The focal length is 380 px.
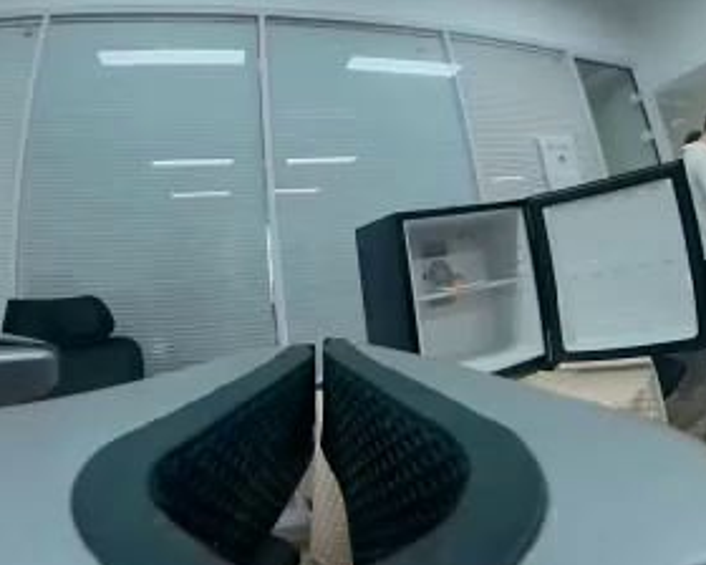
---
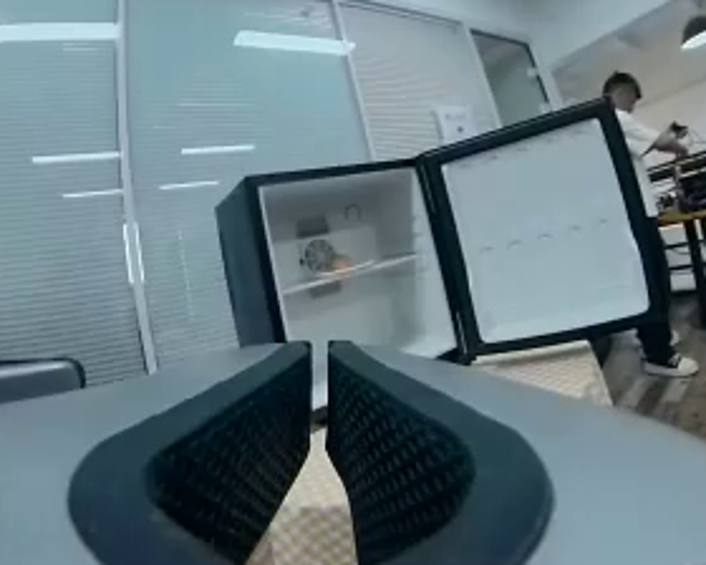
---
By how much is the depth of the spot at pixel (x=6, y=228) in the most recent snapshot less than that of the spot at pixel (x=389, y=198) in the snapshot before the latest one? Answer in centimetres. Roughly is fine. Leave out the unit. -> 79
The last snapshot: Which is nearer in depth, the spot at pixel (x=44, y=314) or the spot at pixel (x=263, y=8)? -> spot at pixel (x=44, y=314)
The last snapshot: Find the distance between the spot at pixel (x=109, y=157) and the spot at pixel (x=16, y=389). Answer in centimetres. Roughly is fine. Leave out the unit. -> 130
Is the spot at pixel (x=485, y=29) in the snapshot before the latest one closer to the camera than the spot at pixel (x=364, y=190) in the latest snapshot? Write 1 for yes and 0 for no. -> 0
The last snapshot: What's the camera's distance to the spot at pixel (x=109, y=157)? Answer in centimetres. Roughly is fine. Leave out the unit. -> 114
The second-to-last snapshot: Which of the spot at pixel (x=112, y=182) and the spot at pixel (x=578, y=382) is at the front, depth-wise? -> spot at pixel (x=578, y=382)
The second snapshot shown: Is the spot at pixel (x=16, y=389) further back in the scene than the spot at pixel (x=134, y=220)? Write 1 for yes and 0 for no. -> 0
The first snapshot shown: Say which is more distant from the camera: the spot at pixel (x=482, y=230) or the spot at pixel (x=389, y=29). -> spot at pixel (x=389, y=29)
